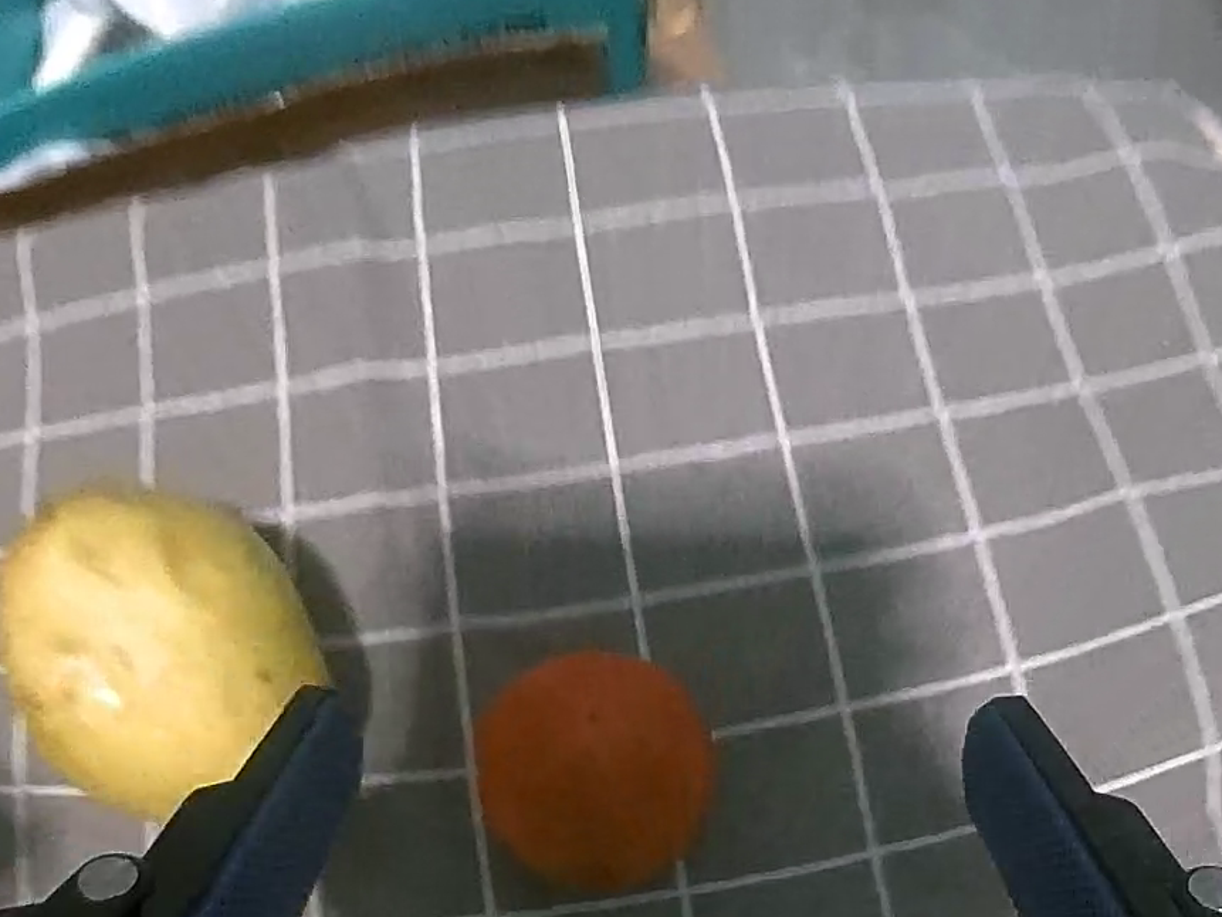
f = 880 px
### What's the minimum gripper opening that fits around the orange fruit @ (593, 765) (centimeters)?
The estimated width of the orange fruit @ (593, 765) is 4.3 cm.

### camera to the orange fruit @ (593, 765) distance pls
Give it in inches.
The depth of the orange fruit @ (593, 765) is 5.6 in.

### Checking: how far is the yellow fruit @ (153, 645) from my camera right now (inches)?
The yellow fruit @ (153, 645) lies at roughly 5.2 in from the camera.

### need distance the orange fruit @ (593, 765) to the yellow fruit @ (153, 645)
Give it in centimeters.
The actual distance between the orange fruit @ (593, 765) and the yellow fruit @ (153, 645) is close to 7.9 cm.

